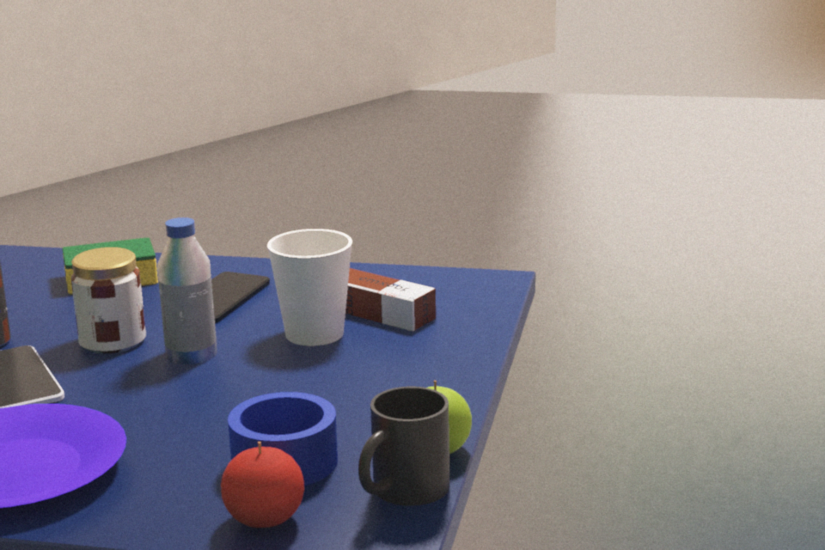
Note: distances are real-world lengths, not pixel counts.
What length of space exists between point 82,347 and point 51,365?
5.2 cm

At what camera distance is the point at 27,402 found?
1357 mm

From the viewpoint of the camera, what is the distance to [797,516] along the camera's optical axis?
250.3cm

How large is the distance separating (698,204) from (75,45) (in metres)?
2.130

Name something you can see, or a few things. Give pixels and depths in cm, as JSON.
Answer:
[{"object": "bottle", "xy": [186, 296], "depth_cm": 142.4}, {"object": "jar", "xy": [107, 300], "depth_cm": 145.6}]

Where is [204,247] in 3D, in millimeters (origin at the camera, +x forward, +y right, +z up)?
(3975, -608, 79)

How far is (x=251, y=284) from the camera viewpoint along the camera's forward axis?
164.9 centimetres

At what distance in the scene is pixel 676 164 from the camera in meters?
4.669

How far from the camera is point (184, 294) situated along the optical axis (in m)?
1.423

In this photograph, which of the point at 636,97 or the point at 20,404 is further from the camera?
the point at 636,97

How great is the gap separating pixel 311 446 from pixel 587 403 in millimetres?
1835

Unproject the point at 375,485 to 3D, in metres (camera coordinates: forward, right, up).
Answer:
(1.145, -0.031, -0.177)

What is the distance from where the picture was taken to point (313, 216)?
4.231m

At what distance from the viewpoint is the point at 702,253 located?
150.78 inches

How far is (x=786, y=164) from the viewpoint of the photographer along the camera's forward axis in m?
4.639

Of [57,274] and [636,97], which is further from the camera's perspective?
[636,97]

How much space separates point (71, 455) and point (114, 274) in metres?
0.257

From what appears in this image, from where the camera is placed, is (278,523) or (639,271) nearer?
(278,523)
